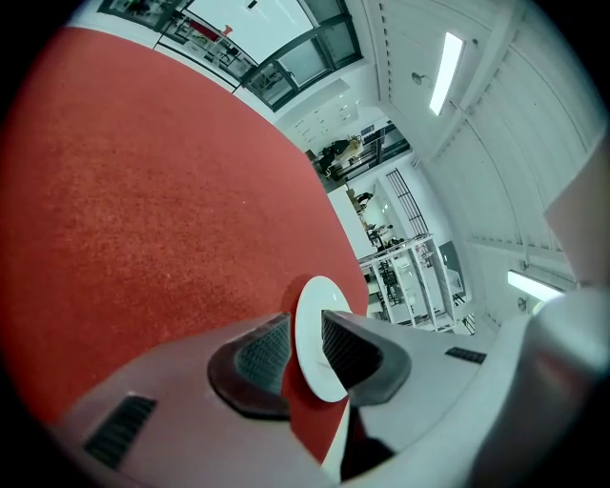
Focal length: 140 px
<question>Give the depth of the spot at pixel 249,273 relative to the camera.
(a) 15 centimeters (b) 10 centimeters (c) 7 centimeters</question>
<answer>(b) 10 centimeters</answer>
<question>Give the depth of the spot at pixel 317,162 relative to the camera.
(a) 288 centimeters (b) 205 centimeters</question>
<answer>(a) 288 centimeters</answer>
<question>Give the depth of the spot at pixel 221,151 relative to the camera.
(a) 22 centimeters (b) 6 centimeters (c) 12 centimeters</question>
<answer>(c) 12 centimeters</answer>
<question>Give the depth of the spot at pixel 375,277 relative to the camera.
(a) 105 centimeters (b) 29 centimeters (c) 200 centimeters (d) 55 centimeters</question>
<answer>(c) 200 centimeters</answer>
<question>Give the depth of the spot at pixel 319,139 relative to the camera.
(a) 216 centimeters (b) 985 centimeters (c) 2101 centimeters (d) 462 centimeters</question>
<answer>(a) 216 centimeters</answer>
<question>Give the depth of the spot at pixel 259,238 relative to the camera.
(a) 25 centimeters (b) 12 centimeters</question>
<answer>(b) 12 centimeters</answer>
